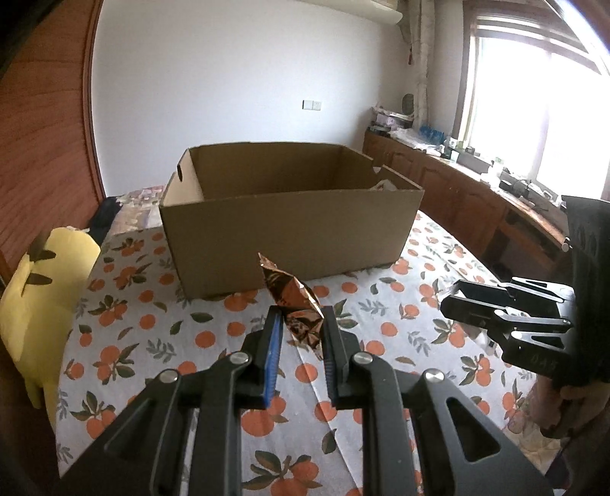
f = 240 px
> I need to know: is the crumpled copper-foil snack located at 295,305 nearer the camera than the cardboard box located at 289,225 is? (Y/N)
Y.
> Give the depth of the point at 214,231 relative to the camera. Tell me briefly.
Maybe 20.5 centimeters.
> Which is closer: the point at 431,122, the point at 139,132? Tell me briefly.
Should be the point at 139,132.
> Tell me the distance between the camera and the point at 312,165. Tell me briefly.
43.8 centimeters.
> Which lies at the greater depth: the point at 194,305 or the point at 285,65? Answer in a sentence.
The point at 285,65 sits farther back.
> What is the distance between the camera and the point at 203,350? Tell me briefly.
Somewhere near 20.1 centimeters.
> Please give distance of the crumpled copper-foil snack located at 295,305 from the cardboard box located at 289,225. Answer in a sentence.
It's about 13.0 centimeters.
